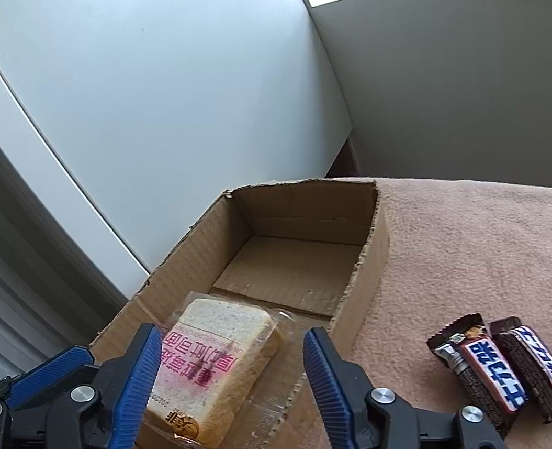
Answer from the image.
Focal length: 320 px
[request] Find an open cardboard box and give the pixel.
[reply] column 372, row 254
